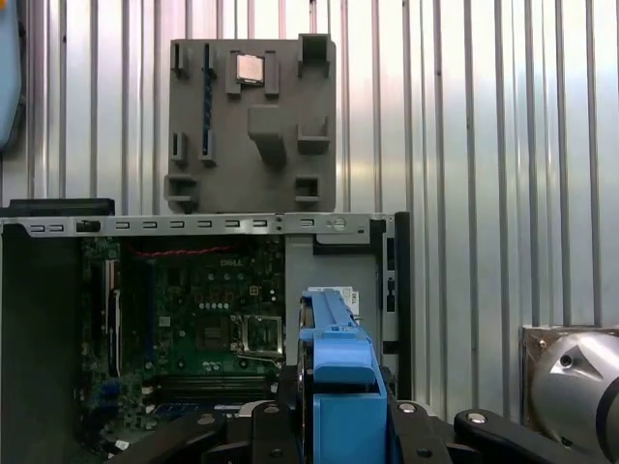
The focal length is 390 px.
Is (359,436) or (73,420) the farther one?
(73,420)

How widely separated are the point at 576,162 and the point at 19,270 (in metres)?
0.638

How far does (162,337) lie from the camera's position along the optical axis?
1.505 ft

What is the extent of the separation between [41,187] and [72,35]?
19.9 cm

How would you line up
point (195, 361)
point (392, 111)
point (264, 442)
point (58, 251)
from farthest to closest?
point (392, 111), point (195, 361), point (58, 251), point (264, 442)

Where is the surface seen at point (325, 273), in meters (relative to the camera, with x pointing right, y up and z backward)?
(0.015, -0.031, -0.322)

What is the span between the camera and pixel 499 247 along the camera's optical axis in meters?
0.484

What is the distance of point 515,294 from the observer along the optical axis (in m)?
0.483

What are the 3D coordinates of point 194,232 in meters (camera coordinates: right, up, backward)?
(-0.090, 0.003, -0.307)

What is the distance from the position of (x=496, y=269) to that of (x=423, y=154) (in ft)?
0.568

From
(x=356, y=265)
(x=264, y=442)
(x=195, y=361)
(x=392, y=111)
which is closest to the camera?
(x=264, y=442)

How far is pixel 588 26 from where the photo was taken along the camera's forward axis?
494 millimetres

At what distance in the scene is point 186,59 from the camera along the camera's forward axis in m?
0.468

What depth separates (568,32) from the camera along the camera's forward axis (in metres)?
0.493

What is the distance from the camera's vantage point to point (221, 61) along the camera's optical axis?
0.475 metres

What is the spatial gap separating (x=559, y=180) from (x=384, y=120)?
0.781ft

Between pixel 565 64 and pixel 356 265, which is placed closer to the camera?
pixel 356 265

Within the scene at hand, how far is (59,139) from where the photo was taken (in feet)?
1.584

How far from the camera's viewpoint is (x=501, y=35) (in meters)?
0.493

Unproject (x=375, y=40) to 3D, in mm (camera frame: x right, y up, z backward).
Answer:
(88, 253, -491)

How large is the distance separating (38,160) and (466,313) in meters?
0.576

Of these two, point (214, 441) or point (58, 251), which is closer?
point (214, 441)

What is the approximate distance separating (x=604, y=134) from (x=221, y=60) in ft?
1.635
